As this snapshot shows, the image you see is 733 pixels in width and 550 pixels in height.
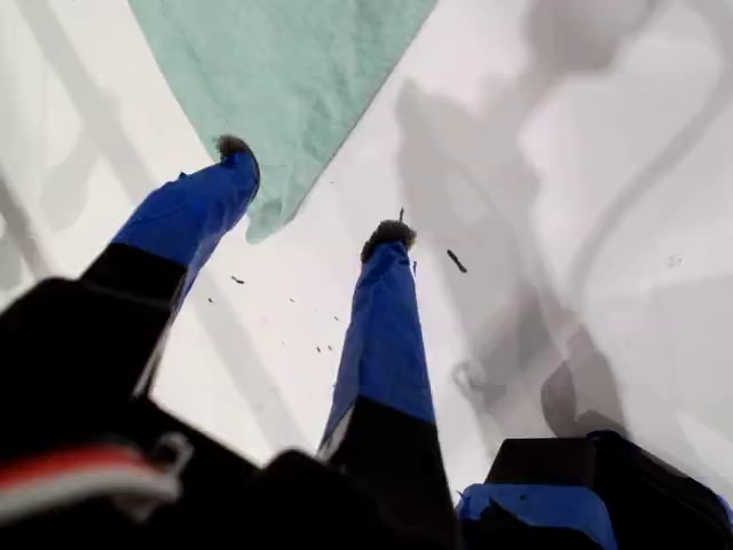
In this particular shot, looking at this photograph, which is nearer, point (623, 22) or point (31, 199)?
point (623, 22)

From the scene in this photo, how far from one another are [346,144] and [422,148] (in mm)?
47

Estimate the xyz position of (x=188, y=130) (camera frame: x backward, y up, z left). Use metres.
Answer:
(-0.372, 0.096, 0.115)

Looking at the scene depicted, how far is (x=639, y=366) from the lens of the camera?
0.275 metres

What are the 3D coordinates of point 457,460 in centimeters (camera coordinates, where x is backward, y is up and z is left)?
(-33.2, -10.9, -5.6)

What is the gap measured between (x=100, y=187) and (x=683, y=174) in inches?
14.76

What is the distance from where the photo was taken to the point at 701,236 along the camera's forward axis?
9.82 inches

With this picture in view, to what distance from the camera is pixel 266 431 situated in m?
0.394

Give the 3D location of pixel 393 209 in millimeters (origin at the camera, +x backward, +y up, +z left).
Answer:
(-318, 37, -17)

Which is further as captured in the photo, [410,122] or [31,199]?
[31,199]

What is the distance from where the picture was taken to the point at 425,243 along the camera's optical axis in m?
0.313

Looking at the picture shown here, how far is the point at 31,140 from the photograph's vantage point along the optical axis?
0.440 metres

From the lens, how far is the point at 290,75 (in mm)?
329

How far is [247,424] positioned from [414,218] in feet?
0.646

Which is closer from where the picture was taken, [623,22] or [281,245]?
[623,22]

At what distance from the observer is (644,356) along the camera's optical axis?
0.273 meters

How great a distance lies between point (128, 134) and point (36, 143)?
0.323 ft

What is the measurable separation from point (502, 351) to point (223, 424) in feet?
0.708

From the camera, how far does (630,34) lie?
0.814ft

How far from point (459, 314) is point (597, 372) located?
7.5cm

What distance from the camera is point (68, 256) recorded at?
444 mm
